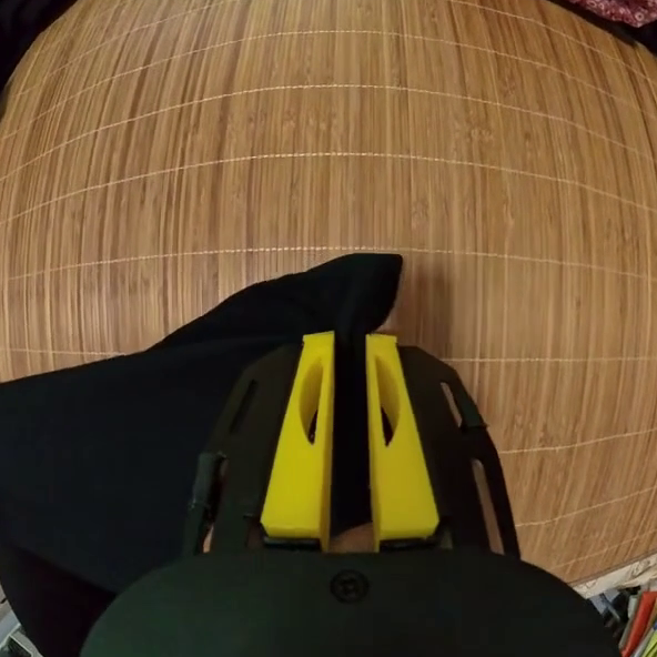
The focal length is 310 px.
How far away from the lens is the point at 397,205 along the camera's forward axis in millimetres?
215

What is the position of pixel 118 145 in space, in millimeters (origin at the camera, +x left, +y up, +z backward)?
(203, 175, -228)

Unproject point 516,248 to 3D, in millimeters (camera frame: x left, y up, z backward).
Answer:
(-147, 66, -211)

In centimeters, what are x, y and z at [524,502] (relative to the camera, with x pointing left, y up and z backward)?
(-18.2, -16.1, -22.1)

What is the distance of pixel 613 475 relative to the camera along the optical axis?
0.697 feet

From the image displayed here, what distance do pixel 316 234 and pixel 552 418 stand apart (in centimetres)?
25.0

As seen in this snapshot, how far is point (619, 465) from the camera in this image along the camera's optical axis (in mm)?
211

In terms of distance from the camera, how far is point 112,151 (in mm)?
229

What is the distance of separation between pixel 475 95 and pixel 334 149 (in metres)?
0.14

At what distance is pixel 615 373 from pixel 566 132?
0.762 ft

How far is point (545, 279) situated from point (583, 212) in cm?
7.9

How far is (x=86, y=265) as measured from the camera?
9.42 inches

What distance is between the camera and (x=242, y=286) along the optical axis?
229 millimetres

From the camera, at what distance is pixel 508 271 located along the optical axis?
0.21 metres

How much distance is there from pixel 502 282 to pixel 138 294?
0.977 feet

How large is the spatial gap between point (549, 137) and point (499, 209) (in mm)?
99

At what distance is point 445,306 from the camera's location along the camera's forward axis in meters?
0.22

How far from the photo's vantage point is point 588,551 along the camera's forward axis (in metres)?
0.22
